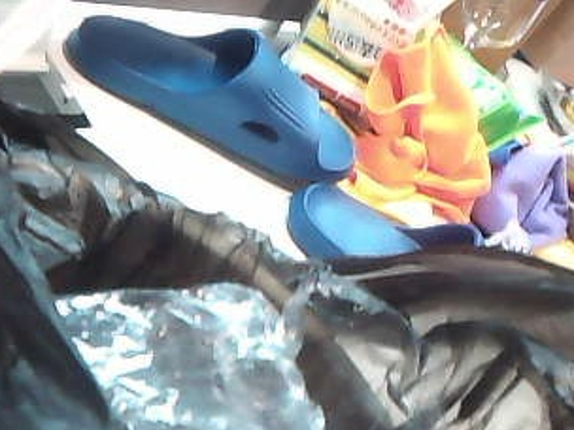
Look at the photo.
[INFO] point column 469, row 74 or point column 233, row 140 nearer camera: Point column 233, row 140.
[INFO] point column 561, row 249/point column 119, row 85 farther from lens: Point column 561, row 249.
[INFO] Distance (point column 70, row 44, point column 556, row 372): 25 inches.
[INFO] point column 70, row 44 depth from viewpoint: 30 inches.
[INFO] camera range to point column 123, row 72: 30 inches.
[INFO] point column 233, row 140 to point column 123, row 72 dist: 4 inches.
[INFO] depth at point column 556, row 372: 8 inches.
